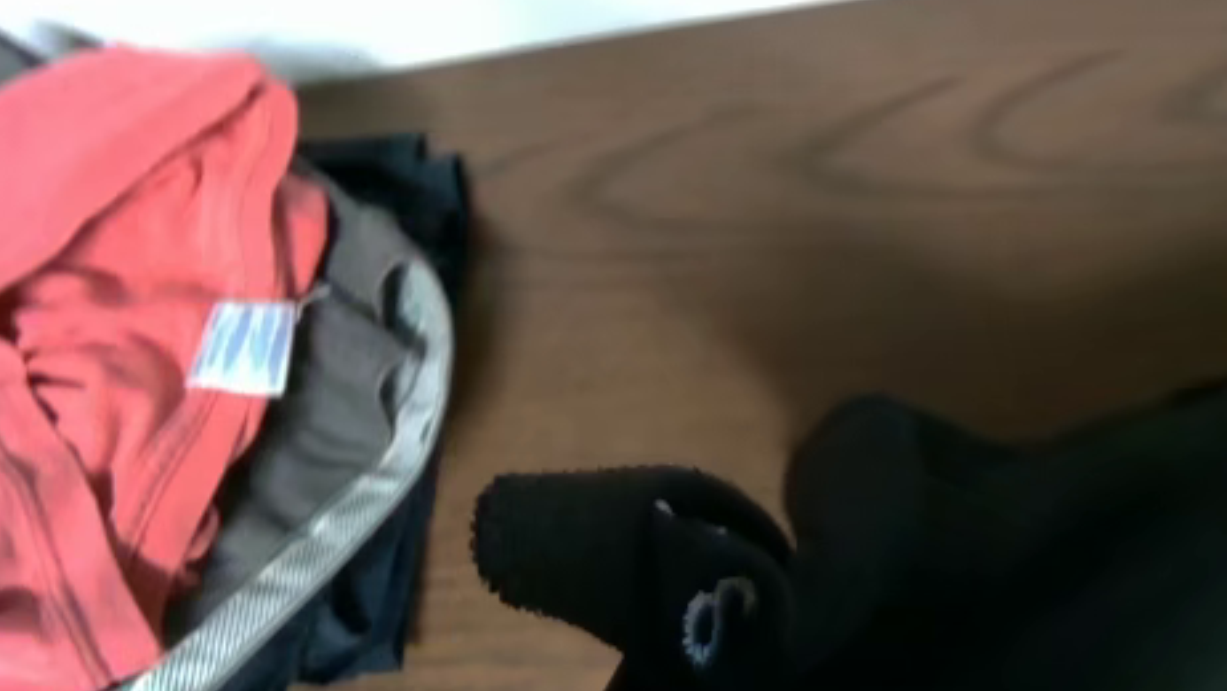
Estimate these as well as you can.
Input: As the image shows it, is the black garment at x=1185, y=620 left or right of the black fabric at x=343, y=636?
Output: right
Input: In this photo, would you say the black fabric at x=343, y=636 is down or up from the small white tag?
Output: down
Input: is the small white tag more than 2.1cm across
Output: yes
Input: Look at the small white tag: is the black garment at x=1185, y=620 to its left or its right in the photo?
Output: right
Input: Image-space vertical direction of the black garment at x=1185, y=620 relative to the small white tag: up or down?
Output: down
